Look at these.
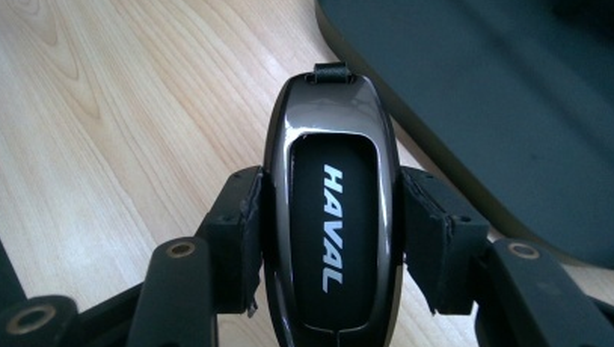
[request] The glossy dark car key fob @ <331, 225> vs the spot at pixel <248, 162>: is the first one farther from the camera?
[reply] No
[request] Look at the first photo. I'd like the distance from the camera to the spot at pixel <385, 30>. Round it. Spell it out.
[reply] Twenty-four centimetres
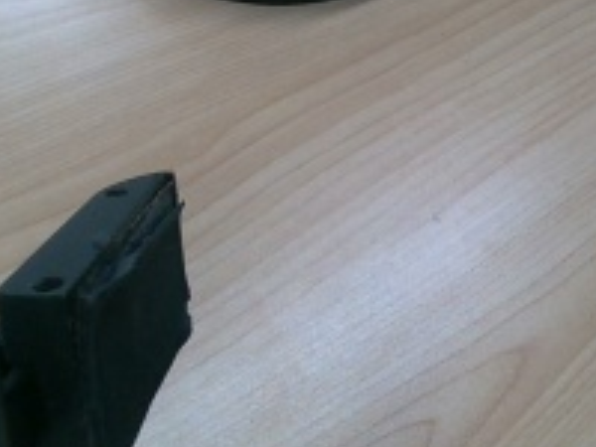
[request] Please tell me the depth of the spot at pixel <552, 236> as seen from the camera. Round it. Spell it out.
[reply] Twenty-two centimetres
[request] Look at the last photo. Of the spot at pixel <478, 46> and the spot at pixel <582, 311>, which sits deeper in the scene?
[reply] The spot at pixel <478, 46>
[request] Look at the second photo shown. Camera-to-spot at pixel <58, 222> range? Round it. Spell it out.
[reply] Twenty-two centimetres
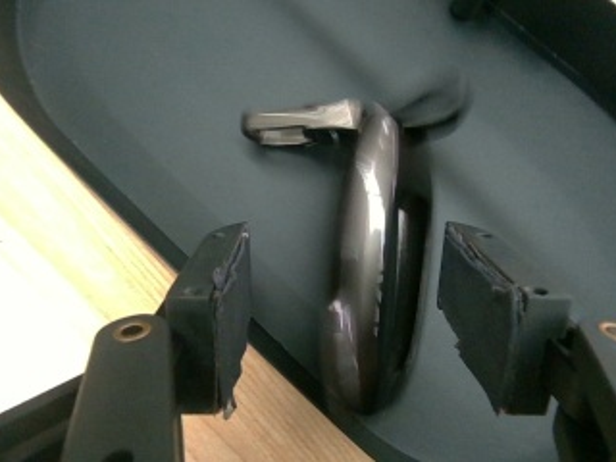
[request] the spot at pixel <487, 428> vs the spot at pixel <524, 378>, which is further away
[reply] The spot at pixel <487, 428>
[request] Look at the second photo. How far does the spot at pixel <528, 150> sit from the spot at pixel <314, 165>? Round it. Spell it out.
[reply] Eight centimetres
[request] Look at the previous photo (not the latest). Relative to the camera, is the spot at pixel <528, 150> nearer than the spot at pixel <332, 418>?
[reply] No
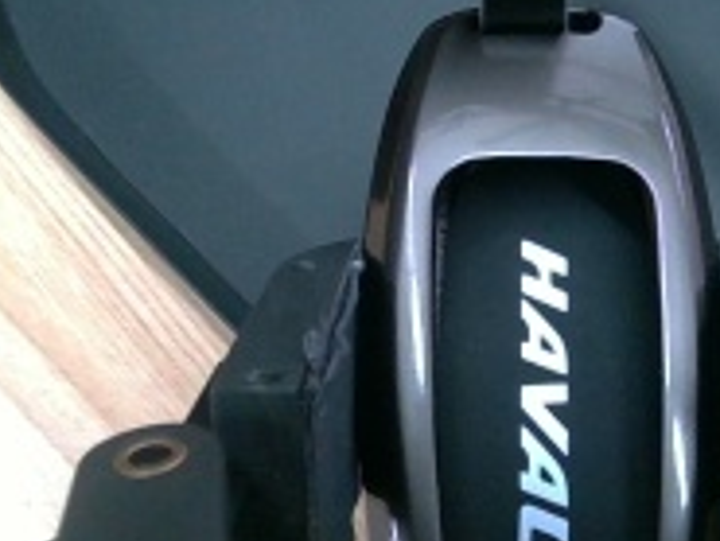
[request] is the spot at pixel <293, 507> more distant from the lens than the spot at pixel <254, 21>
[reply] No
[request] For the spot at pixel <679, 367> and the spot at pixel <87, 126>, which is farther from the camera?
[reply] The spot at pixel <87, 126>
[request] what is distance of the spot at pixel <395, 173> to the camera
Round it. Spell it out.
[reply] Nine centimetres
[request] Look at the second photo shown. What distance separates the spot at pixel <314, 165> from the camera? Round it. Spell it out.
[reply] Twenty-four centimetres
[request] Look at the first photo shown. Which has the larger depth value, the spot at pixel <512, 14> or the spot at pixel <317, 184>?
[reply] The spot at pixel <512, 14>
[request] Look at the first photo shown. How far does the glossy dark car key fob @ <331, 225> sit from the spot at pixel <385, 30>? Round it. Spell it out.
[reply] Twenty centimetres
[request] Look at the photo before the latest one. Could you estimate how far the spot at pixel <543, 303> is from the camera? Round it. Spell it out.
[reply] Seven centimetres
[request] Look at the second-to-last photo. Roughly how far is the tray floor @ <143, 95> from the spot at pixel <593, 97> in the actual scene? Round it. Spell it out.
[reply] Seventeen centimetres
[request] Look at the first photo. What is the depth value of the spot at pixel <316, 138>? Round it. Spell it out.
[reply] Eight centimetres
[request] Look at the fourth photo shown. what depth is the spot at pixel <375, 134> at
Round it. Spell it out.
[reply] Seventeen centimetres
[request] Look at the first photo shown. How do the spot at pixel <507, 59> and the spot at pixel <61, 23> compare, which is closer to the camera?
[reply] The spot at pixel <507, 59>
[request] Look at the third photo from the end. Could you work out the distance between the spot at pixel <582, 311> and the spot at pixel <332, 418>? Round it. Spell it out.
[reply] Nine centimetres
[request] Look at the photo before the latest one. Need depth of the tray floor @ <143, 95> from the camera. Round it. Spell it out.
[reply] Sixteen centimetres
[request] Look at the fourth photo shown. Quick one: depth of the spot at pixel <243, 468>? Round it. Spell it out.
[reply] Seven centimetres
